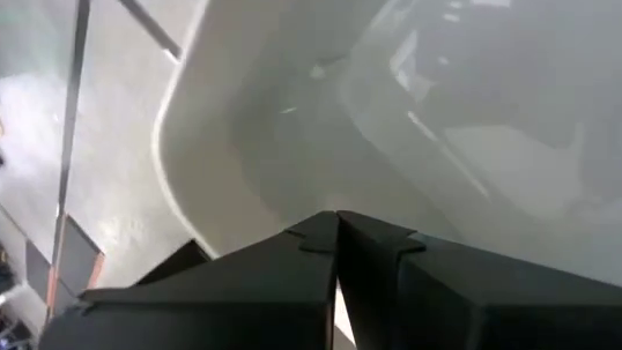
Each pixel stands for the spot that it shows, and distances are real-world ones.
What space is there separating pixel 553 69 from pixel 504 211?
0.224ft

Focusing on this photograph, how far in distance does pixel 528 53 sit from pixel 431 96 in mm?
41

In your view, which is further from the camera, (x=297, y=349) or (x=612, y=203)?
(x=612, y=203)

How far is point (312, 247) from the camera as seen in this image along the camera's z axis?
0.069m

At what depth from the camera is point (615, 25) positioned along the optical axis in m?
0.131

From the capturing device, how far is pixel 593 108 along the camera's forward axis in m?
0.145

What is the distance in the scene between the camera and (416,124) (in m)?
0.184

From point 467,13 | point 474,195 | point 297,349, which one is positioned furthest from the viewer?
point 474,195

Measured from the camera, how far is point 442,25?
0.517 ft

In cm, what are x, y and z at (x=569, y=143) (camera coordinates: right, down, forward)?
(10.6, -1.3, 15.5)

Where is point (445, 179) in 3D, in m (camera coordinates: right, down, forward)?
(0.067, 0.002, 0.189)

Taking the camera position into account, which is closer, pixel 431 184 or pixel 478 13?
pixel 478 13

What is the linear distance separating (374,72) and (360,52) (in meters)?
0.012

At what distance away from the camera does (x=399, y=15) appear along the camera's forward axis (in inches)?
6.45

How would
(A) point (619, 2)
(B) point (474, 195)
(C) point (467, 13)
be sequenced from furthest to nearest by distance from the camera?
(B) point (474, 195) > (C) point (467, 13) > (A) point (619, 2)

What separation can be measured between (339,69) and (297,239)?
0.135 meters

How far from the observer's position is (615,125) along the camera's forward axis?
144 millimetres

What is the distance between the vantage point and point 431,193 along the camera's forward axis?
0.196m

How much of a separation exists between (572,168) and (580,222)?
2.6cm

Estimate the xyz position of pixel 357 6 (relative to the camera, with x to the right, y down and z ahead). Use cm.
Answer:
(2.1, -7.7, 16.9)

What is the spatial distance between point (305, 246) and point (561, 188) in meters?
0.144

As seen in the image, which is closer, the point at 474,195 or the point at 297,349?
the point at 297,349

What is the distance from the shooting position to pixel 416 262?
0.058 metres
